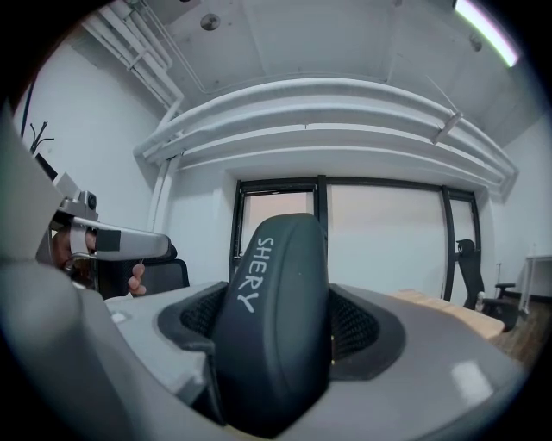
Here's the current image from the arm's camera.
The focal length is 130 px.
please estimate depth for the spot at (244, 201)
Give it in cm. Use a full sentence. The range from the camera to the spot at (244, 201) is 144.0 centimetres.
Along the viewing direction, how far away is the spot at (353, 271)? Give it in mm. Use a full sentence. The distance from the camera to the spot at (353, 271) is 1088 millimetres.
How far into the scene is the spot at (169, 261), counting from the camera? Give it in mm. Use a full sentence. The depth of the spot at (169, 261) is 823 millimetres.
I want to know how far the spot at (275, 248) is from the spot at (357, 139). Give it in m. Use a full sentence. The vector from the spot at (275, 248) to the spot at (357, 139) has a length of 1.370 metres.
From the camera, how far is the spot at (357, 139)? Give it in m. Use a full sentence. Measured from the camera, the spot at (357, 139) is 0.963 metres away.
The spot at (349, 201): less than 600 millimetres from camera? No.
